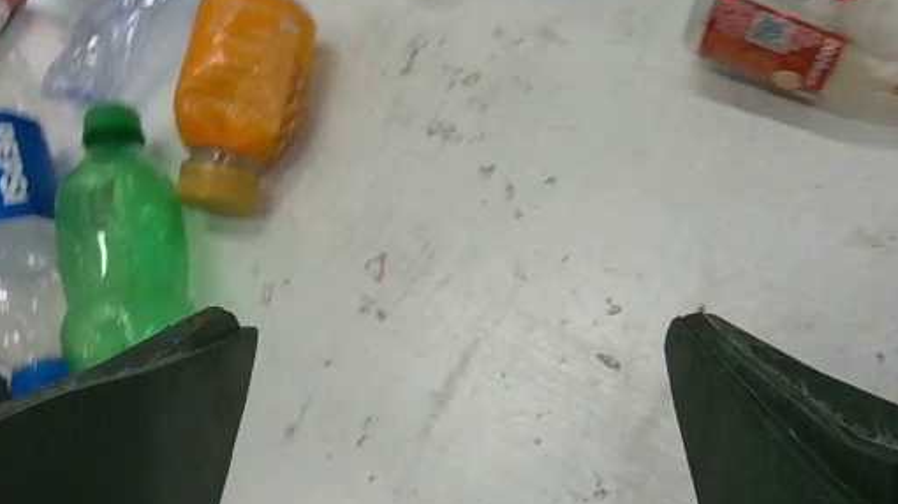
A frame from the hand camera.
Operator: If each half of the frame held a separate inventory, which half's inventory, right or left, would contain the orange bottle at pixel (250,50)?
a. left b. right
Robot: a. left
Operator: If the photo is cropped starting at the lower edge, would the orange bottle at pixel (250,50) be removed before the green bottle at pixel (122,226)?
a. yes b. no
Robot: b. no
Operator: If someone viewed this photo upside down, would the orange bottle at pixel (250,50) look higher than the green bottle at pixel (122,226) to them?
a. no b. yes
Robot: a. no
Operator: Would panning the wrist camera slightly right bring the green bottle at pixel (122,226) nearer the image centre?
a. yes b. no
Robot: b. no
